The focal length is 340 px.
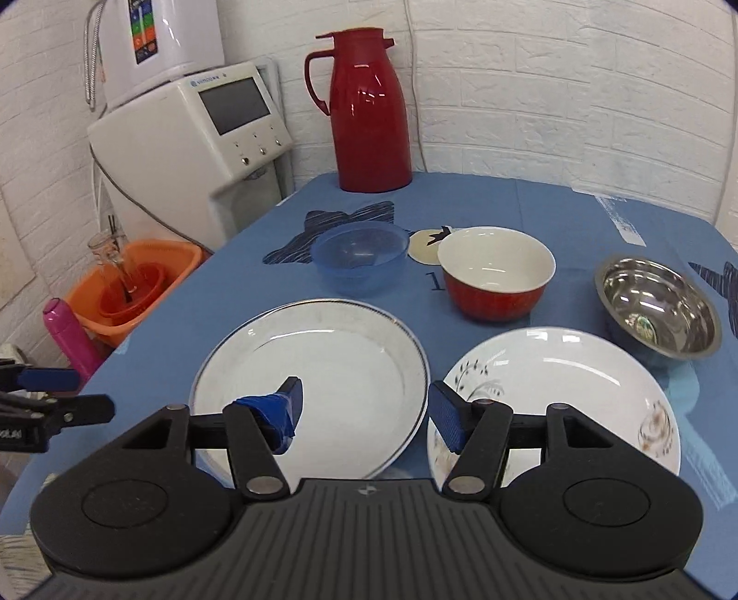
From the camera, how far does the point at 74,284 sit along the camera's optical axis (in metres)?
0.673

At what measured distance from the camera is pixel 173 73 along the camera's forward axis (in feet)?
1.448

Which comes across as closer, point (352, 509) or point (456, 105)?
point (352, 509)

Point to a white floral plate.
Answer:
[577,392]

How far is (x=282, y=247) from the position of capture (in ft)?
1.491

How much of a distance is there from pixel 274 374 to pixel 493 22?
0.628 m

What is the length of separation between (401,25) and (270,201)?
0.478m

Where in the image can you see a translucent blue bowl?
[359, 262]

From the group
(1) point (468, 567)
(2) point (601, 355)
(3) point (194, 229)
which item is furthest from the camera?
(3) point (194, 229)

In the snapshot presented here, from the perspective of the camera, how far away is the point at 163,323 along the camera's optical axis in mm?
352

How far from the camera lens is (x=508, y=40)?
1.411 feet

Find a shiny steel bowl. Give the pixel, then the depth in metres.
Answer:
(657, 309), 0.256 metres

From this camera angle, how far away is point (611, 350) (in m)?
0.213

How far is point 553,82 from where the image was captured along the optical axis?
44.8 cm

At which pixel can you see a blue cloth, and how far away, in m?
(577,217), 0.451 m

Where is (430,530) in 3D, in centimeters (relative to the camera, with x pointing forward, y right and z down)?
(4.5, 1.0, 3.6)

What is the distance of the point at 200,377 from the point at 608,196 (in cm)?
69.4

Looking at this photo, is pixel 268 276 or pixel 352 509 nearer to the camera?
pixel 352 509

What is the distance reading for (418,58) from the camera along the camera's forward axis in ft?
1.670

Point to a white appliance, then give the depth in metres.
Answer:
(194, 133), 0.482 metres

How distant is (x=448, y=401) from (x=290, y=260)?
0.349 m

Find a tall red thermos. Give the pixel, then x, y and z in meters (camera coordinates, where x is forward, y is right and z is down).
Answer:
(369,111), at (0.508, 0.001, -0.313)

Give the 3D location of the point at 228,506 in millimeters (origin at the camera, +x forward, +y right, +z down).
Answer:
(48, -24, 35)
